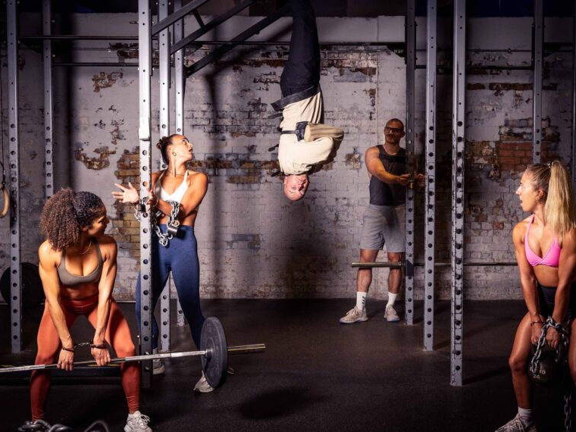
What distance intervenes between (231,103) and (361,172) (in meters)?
1.54

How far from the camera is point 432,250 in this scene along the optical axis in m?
4.06

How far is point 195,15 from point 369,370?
3.38 meters

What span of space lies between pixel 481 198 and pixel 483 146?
21.7 inches

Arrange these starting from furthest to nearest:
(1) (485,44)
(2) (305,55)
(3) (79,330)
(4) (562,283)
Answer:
(1) (485,44)
(3) (79,330)
(2) (305,55)
(4) (562,283)

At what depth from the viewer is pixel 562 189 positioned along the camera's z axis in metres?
2.54

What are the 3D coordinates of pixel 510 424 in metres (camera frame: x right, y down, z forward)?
(1.06, 0.99, 2.79)

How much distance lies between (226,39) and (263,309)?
2.78 meters

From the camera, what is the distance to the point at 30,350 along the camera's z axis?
4.33m

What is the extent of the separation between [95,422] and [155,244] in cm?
116

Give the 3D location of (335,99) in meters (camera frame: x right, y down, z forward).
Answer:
(0.49, -1.21, 6.08)

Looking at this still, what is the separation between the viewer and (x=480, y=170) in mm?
6141

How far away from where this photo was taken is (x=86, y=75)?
239 inches

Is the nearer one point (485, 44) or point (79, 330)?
point (79, 330)

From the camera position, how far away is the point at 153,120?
6.13 m

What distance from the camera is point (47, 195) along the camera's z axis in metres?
4.57

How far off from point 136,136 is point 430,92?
3.29 meters

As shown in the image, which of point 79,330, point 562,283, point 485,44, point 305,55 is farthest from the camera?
point 485,44

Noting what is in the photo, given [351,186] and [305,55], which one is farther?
[351,186]

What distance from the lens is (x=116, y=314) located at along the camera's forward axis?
288 centimetres

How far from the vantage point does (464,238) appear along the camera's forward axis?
6.09m

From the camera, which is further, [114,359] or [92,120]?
[92,120]

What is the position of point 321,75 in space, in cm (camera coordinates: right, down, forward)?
(35, -146, 608)
